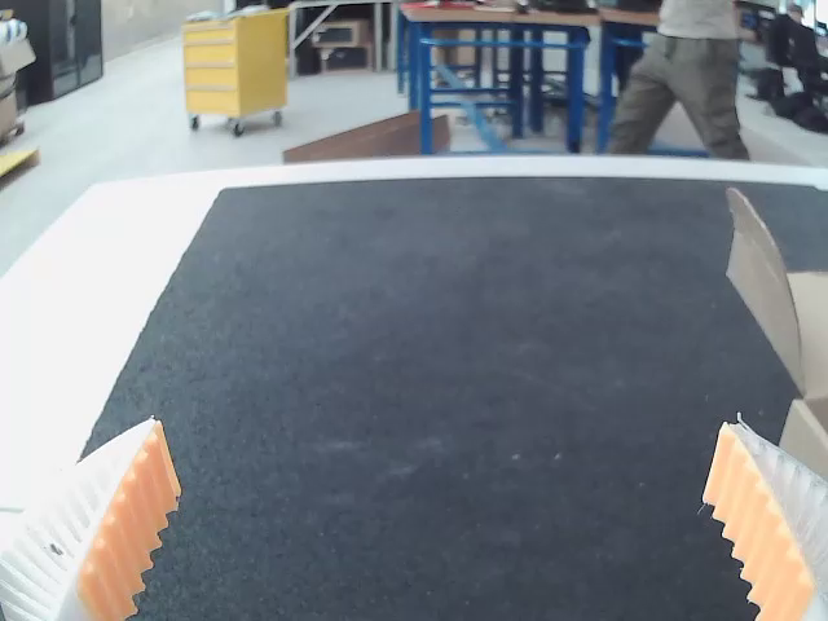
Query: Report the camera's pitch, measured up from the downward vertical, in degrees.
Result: ~64°
